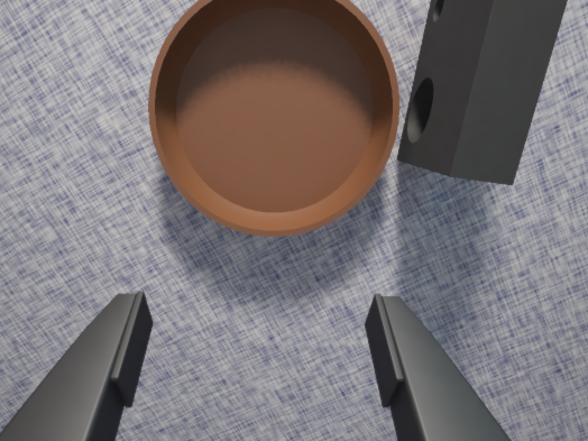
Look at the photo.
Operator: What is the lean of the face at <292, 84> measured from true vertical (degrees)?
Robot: 90
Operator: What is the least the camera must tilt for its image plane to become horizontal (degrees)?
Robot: 14
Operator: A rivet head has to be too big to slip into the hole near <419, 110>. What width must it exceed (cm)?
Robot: 3.3
